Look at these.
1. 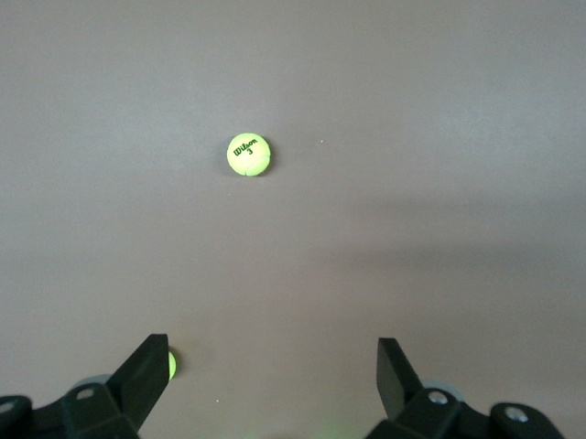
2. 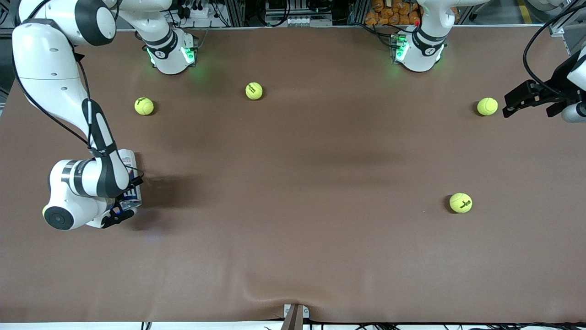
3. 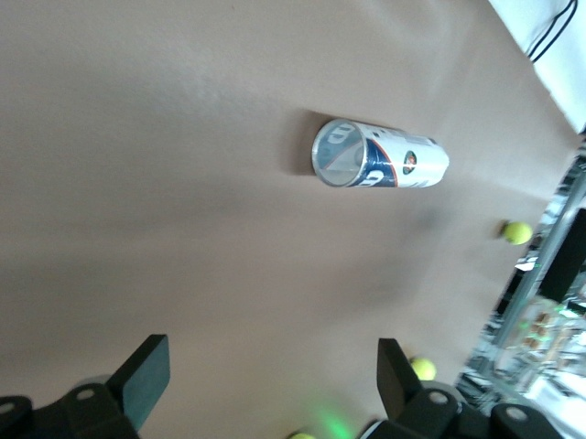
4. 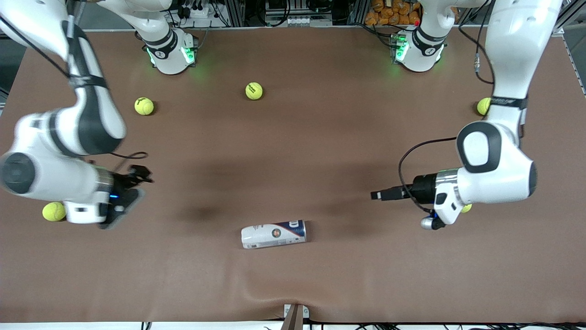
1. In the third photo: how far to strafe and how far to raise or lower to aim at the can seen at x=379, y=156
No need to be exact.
right by 103 mm / up by 117 mm
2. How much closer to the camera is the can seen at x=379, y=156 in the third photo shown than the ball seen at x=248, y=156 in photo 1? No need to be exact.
157 mm
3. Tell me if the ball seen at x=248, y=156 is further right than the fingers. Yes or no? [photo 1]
no
